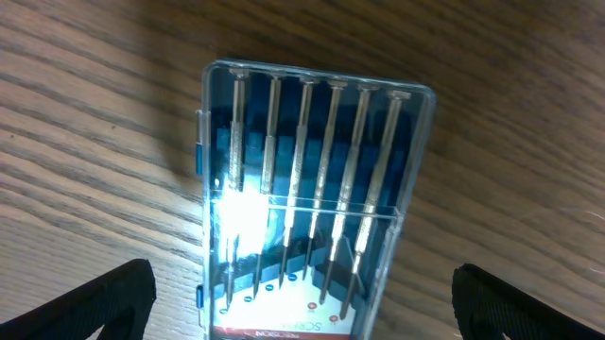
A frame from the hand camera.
The side of the gripper that the drill-bit case at 252,90 is on is the left.
In the gripper's camera frame, the direction toward the drill-bit case at 252,90 is up.
To be level with the drill-bit case at 252,90, the gripper must still advance 3 cm.
